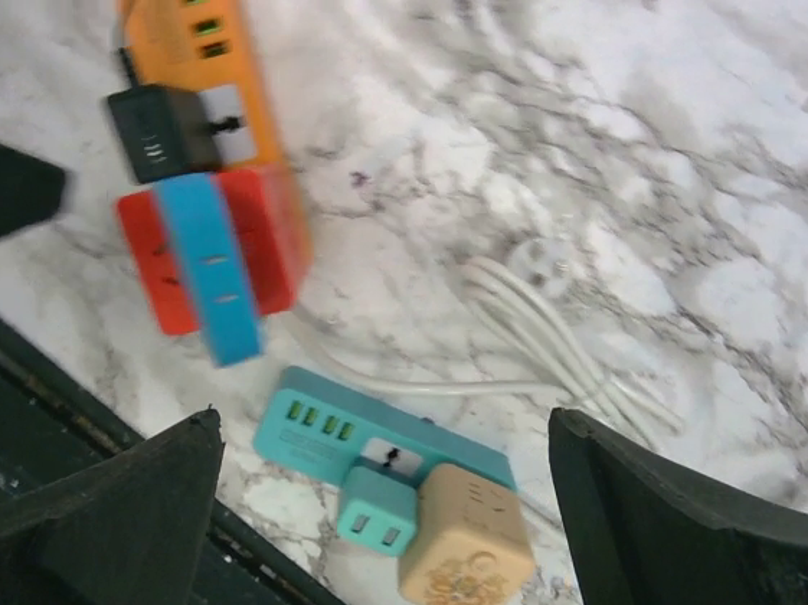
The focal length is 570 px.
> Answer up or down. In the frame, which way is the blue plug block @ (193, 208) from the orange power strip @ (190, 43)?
down
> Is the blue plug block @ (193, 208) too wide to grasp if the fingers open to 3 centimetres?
No.
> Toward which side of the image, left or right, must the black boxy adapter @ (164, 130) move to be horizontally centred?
right
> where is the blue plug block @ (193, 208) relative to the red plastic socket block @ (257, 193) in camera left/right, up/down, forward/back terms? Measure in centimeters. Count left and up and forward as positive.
(0.7, -1.7, -4.7)
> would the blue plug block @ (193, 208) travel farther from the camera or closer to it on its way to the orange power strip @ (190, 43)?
farther
